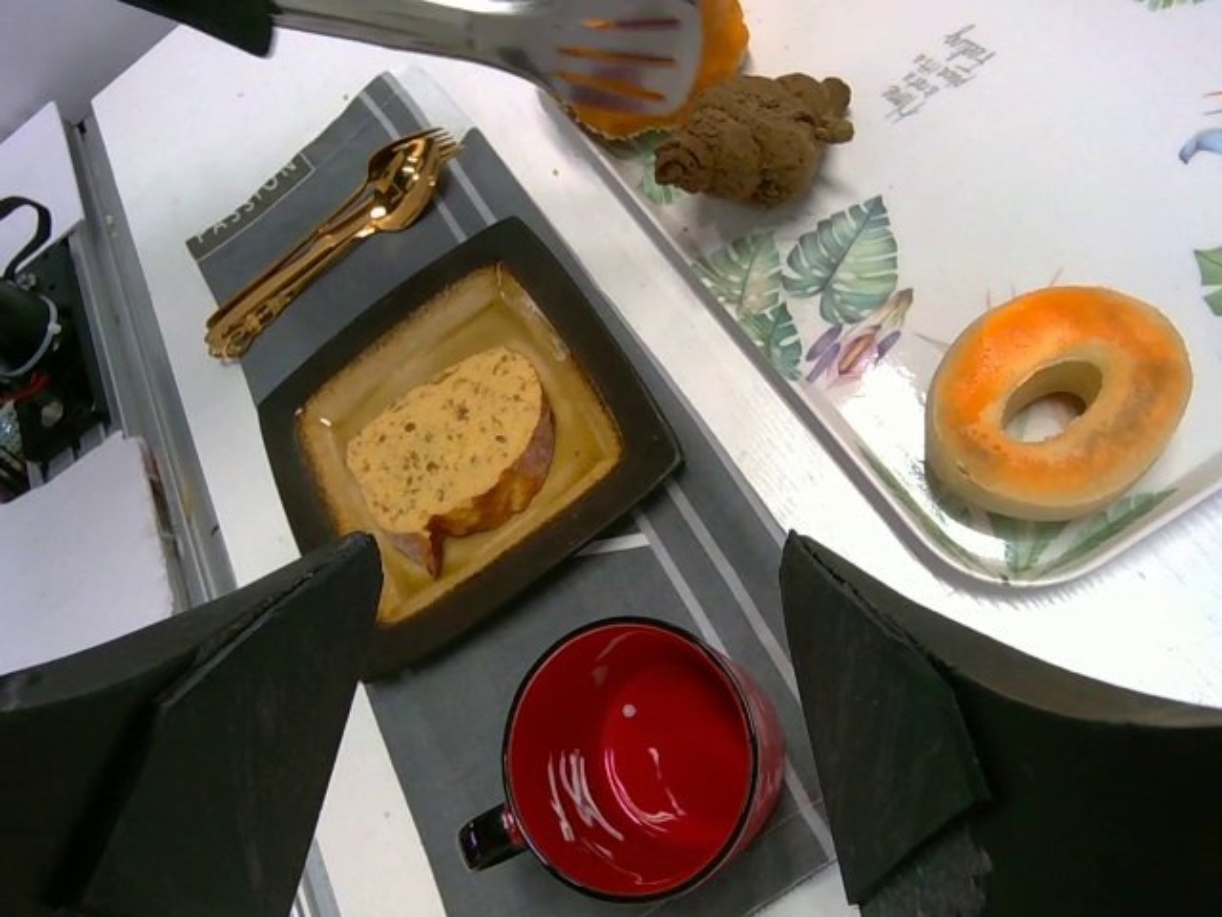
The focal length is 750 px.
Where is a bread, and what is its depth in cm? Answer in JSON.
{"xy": [455, 457], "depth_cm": 37.2}
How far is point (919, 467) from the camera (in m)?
0.323
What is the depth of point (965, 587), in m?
0.303
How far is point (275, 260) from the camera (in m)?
0.510
